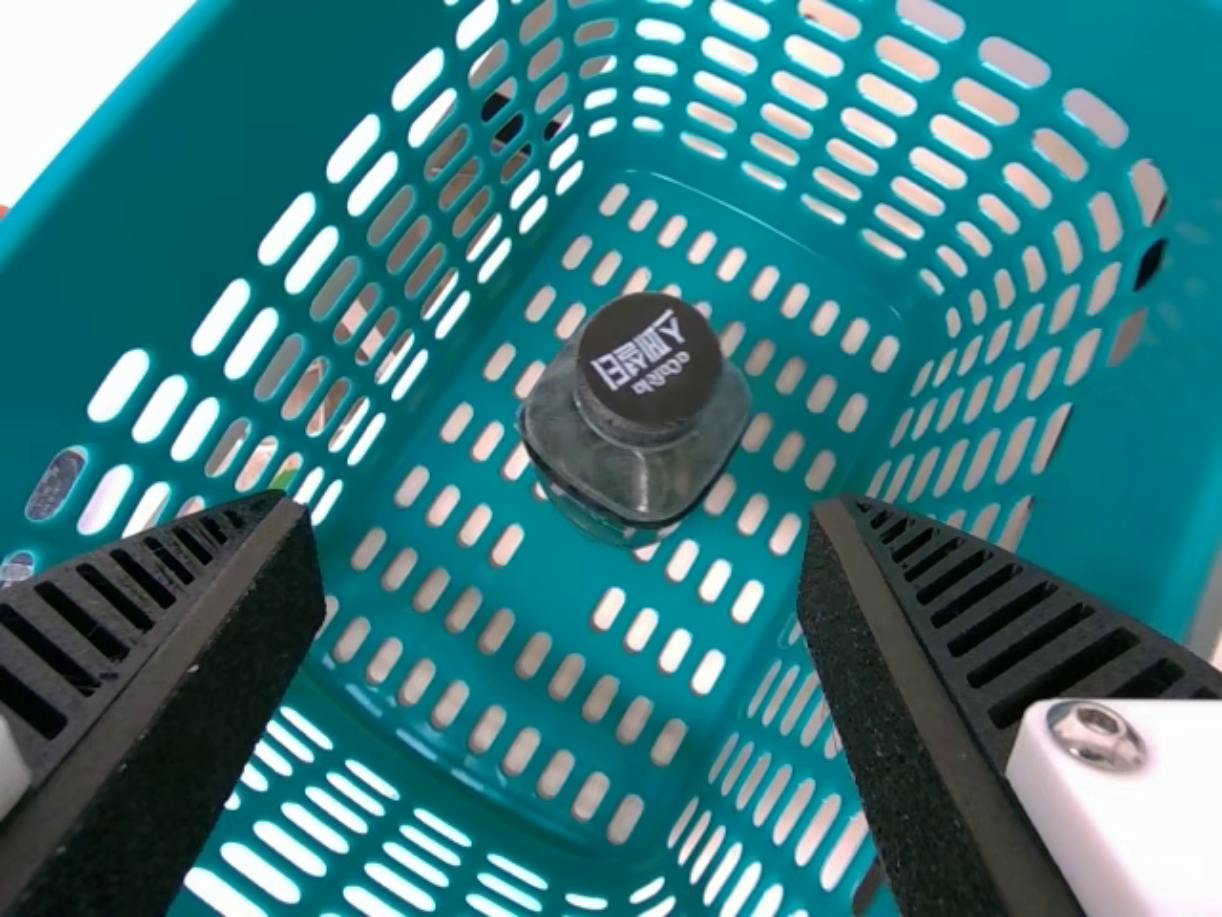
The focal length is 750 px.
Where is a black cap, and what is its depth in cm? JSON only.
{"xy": [646, 348], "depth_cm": 19.8}
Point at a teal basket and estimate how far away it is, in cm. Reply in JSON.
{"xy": [298, 272], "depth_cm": 24.3}
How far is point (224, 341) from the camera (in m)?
0.23
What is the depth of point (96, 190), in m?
0.17
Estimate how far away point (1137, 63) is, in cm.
23.8
